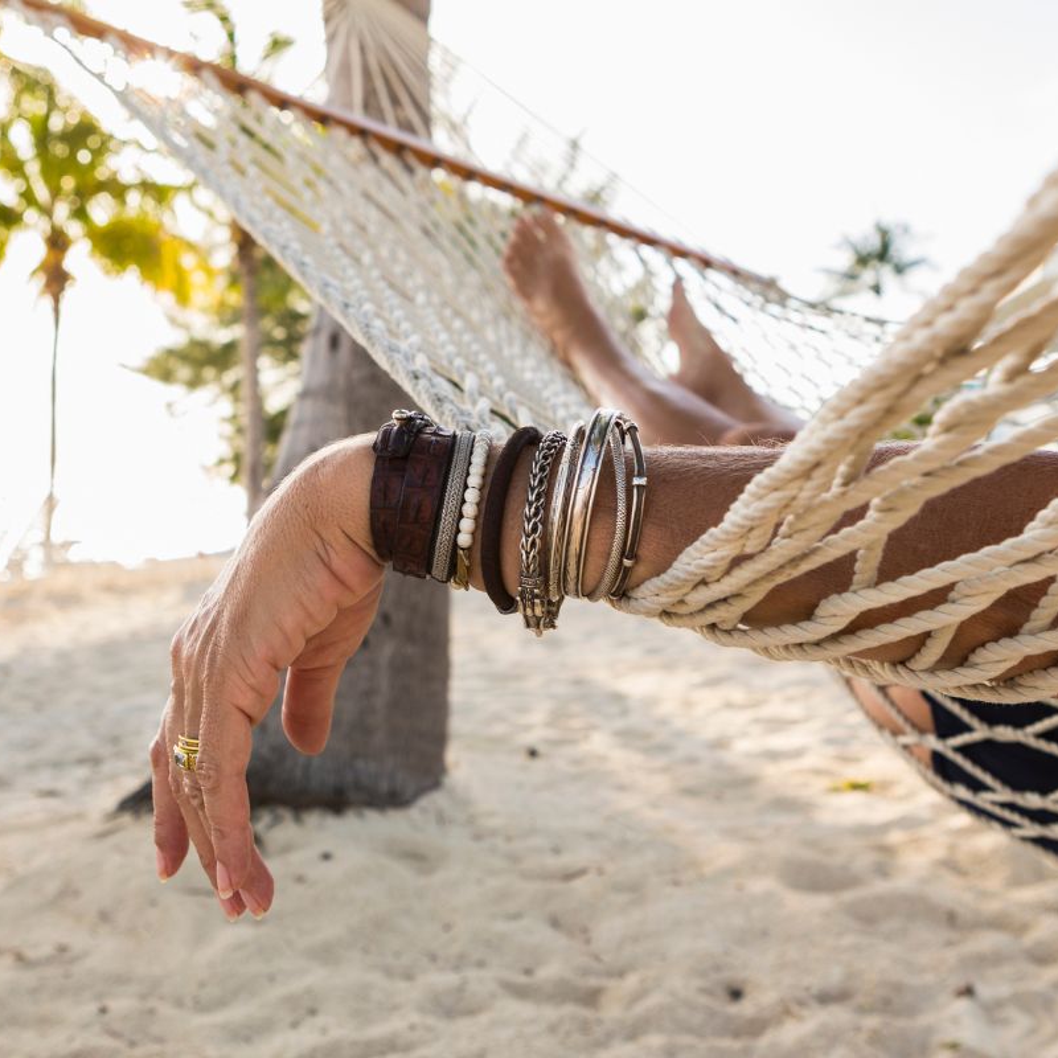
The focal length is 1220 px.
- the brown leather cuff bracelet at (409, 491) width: 29 millimeters.
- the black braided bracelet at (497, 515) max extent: 69 millimeters.
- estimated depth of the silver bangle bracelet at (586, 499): 451 millimeters.
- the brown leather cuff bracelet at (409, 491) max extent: 63 millimeters.
